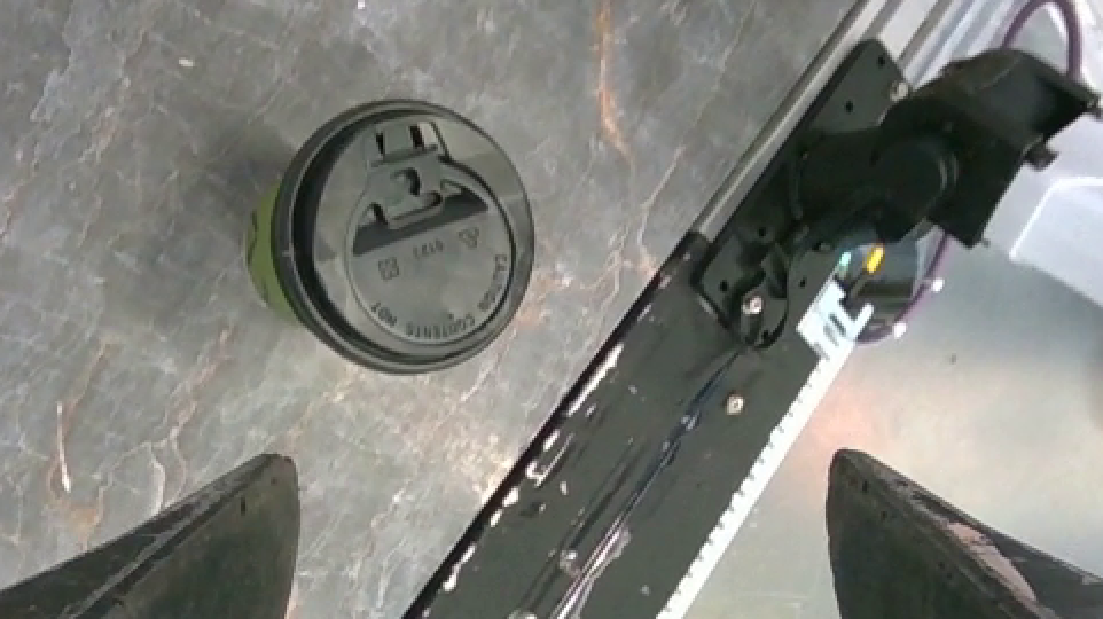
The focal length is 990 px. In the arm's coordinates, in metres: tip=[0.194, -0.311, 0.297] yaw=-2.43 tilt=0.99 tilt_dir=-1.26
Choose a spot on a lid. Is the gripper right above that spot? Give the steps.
Lid: at (402, 234)
Spot straight below the gripper: (198, 395)
Error right in the image: about 0.042 m
Error up in the image: about 0.055 m
Image right, in the arm's axes = (cos(yaw), sin(yaw)) = (cos(-2.43), sin(-2.43)) = (-0.757, -0.653)
Image up, in the arm's axes = (-sin(yaw), cos(yaw)) = (0.653, -0.757)
Move = error right * image right + error up * image up = 0.042 * (-0.757, -0.653) + 0.055 * (0.653, -0.757) = (0.004, -0.069) m
New position = tip + move = (0.194, -0.311) + (0.004, -0.069) = (0.198, -0.380) m
Distance to move = sqrt(0.004^2 + (-0.069)^2) = 0.069 m
Lined up (within 0.02 m)? 0.069 >= 0.02, so no
